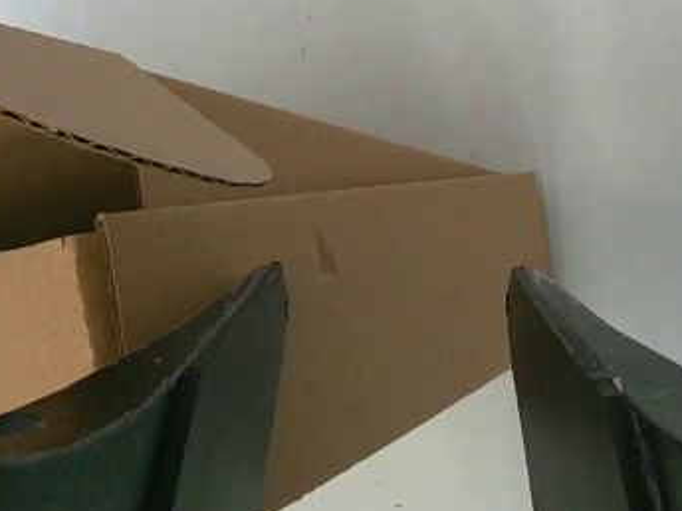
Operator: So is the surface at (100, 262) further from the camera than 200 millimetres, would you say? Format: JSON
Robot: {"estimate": false}
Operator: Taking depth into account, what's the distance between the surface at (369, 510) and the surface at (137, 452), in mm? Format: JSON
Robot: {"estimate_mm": 269}
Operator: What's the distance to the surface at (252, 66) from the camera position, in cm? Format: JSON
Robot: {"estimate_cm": 36.9}
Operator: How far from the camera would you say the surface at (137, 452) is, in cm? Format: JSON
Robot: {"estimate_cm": 7.3}
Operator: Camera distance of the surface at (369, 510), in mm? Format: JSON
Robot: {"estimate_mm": 326}
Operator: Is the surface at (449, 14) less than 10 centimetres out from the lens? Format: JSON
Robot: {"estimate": false}
